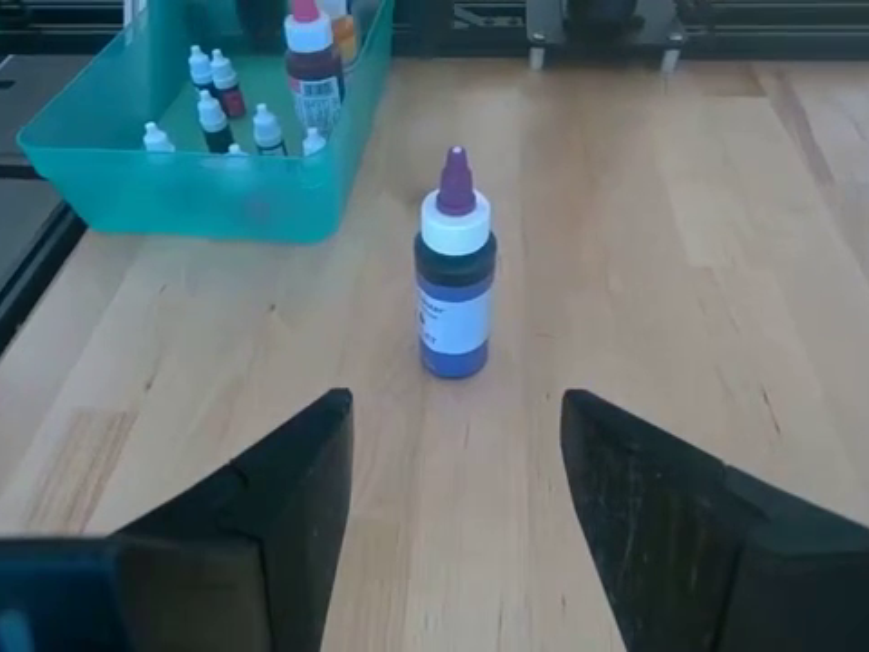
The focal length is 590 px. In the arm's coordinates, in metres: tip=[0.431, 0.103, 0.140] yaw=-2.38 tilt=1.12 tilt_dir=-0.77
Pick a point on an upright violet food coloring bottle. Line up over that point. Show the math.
Upright violet food coloring bottle: at (455, 272)
Spot straight below the gripper: (462, 648)
Gap right in the image ≈ 0.003 m
Gap up in the image ≈ 0.121 m
Image right, in the arm's axes = (cos(yaw), sin(yaw)) = (cos(-2.38), sin(-2.38)) = (-0.724, -0.690)
Image up, in the arm's axes = (-sin(yaw), cos(yaw)) = (0.690, -0.724)
Move = gap right × image right + gap up × image up = 0.003 × (-0.724, -0.690) + 0.121 × (0.690, -0.724) = (0.081, -0.090) m
Target = tip + move = (0.431, 0.103) + (0.081, -0.090) = (0.512, 0.013) m
Distance to move = √(0.081² + (-0.090)²) = 0.121 m
Already lined up (within 0.02 m)? 0.121 ≥ 0.02, so no
